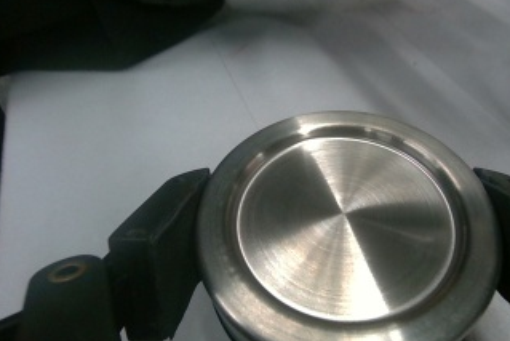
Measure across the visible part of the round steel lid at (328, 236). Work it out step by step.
Actual size ≈ 6.5 cm
Endpoints: (197, 236), (496, 236)
Apparent size = 496 - 197 = 299 px
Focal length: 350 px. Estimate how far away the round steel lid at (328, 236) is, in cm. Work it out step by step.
Depth = focal length * actual size / apparent size = 350 * 6.5 / 299 = 7.6 cm
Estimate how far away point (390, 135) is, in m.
0.090
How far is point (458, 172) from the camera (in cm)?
8.3
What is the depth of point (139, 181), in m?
0.139
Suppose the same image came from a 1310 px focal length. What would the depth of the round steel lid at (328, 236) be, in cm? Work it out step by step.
Depth = focal length * actual size / apparent size = 1310 * 6.5 / 299 = 28.5 cm
